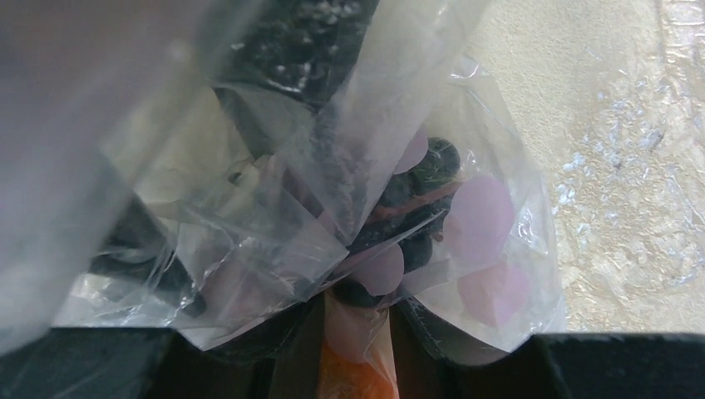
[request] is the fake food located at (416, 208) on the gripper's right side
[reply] yes
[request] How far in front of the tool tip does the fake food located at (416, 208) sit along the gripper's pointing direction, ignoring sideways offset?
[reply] 0.007 m
